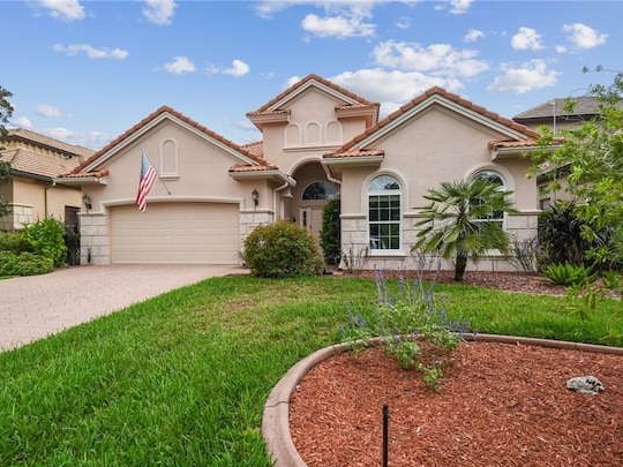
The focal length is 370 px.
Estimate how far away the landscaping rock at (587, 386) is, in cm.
299.2
